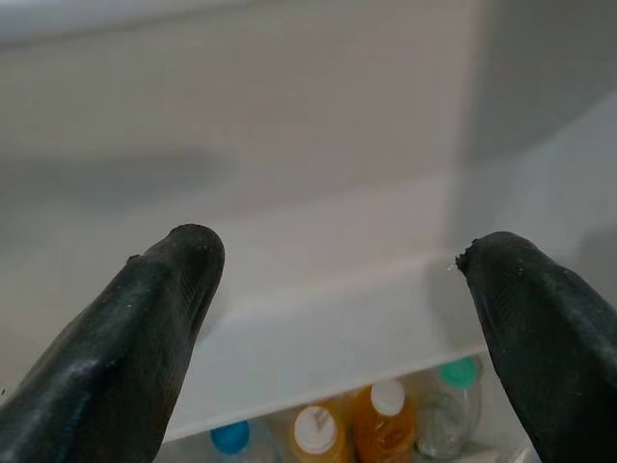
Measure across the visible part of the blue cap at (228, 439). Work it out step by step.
Real size ≈ 2.9 cm
Endpoints: (214, 444), (249, 434)
Apparent size = √((249 − 214)² + (444 − 434)²) = 36 px
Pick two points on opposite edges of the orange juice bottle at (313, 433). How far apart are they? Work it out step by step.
Real size ≈ 4.9 cm
Endpoints: (291, 433), (344, 433)
Apparent size = 344 − 291 = 53 px
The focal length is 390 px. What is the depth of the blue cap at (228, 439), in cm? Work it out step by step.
Depth = focal length × real size ÷ apparent size = 390 × 2.9 ÷ 36 = 31.4 cm
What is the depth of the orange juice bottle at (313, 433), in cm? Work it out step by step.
Depth = focal length × real size ÷ apparent size = 390 × 4.9 ÷ 53 = 36.1 cm
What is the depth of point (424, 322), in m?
0.239
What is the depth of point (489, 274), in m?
0.087
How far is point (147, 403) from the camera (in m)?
0.065
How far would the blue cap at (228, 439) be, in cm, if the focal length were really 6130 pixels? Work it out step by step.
Depth = focal length × real size ÷ apparent size = 6130 × 2.9 ÷ 36 = 493.8 cm
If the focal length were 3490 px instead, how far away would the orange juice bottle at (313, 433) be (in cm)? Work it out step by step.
Depth = focal length × real size ÷ apparent size = 3490 × 4.9 ÷ 53 = 322.7 cm
